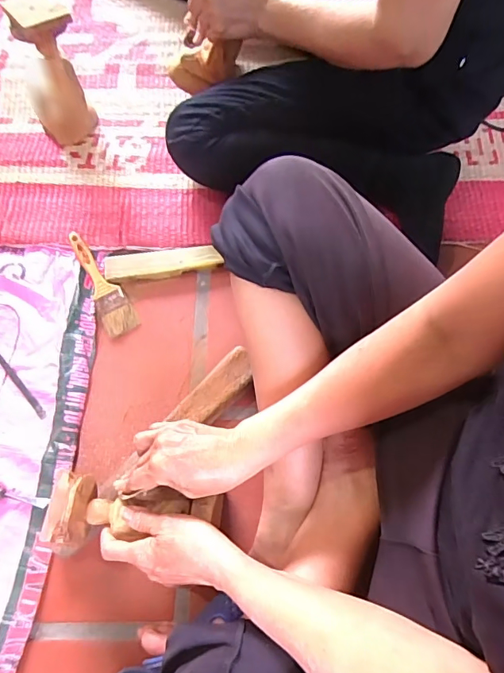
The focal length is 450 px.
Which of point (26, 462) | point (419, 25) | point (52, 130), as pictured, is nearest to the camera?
point (419, 25)

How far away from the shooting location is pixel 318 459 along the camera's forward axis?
490 mm

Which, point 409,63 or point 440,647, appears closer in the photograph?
point 440,647

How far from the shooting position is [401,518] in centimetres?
40.3

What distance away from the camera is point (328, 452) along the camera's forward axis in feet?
1.65

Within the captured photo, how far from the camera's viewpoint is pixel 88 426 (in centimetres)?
60.8

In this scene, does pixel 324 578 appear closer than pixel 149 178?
Yes

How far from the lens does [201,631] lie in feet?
1.25

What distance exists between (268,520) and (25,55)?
3.086ft

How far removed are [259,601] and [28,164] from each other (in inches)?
30.16

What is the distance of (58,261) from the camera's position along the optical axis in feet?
2.37

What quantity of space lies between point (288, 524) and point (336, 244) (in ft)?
0.99

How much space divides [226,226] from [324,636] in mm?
396

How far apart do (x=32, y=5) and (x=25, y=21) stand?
0.079ft

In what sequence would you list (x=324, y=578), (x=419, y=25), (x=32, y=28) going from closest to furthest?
(x=324, y=578), (x=419, y=25), (x=32, y=28)

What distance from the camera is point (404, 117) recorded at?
0.66m

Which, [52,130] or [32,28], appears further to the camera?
[52,130]

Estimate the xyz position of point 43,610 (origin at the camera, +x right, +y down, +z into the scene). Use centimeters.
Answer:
(-24.5, 32.3, 52.4)

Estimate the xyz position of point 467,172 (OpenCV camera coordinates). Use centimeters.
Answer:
(35.5, -26.7, 75.2)

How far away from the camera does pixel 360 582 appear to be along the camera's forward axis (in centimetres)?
40.5

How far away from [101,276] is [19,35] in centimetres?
35.9

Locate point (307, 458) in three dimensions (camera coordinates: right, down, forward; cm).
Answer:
(6.2, 13.5, 48.9)

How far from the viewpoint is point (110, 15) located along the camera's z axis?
0.97m
